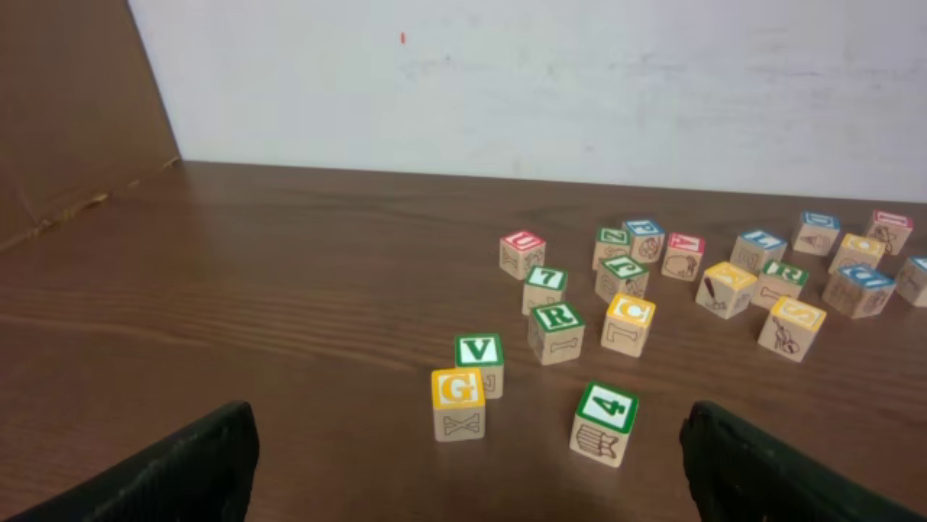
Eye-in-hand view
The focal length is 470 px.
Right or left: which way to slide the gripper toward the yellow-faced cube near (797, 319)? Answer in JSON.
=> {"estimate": "right"}
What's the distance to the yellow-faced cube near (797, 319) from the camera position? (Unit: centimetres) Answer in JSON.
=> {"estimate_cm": 32.8}
